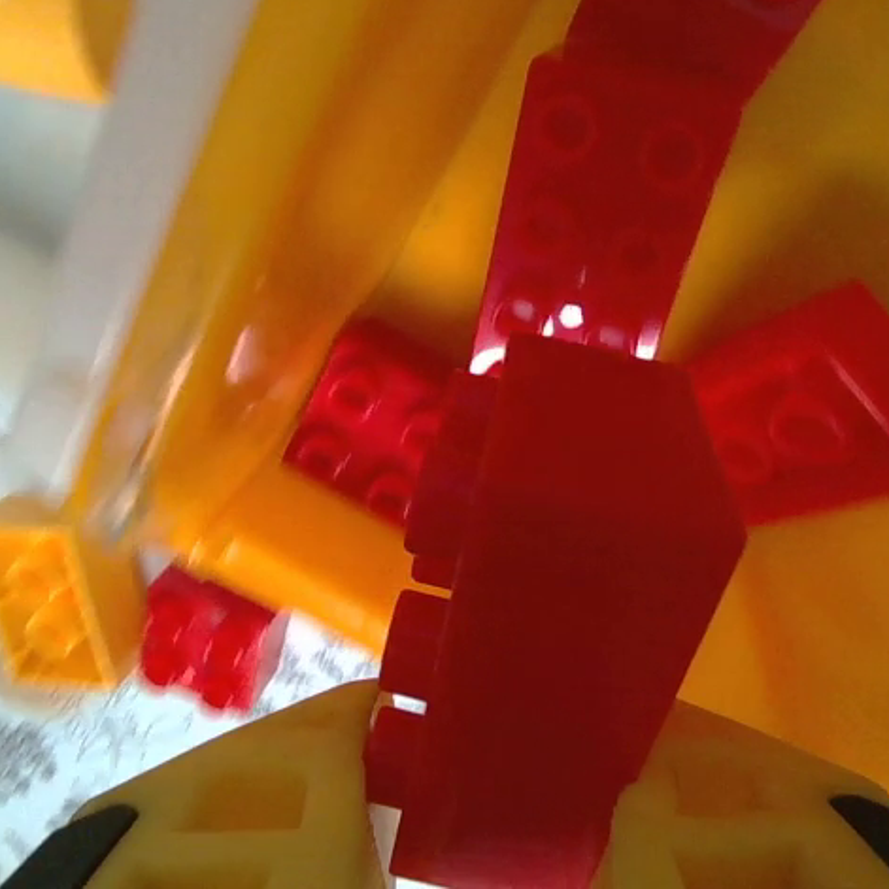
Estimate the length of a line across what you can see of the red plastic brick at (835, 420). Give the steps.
Actual span ≈ 3.5 cm
Endpoints: (790, 311), (868, 497)
Span in the image = sqrt((868 - 790)^2 + (497 - 311)^2) = 202 px
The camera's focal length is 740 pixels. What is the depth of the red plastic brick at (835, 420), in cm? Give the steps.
Depth = focal length * actual span / span in the image = 740 * 3.5 / 202 = 12.8 cm
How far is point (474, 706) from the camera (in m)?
0.06
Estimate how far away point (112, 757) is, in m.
0.23
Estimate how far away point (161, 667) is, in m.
0.18
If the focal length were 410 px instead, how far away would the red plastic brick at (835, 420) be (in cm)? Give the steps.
Depth = focal length * actual span / span in the image = 410 * 3.5 / 202 = 7.1 cm
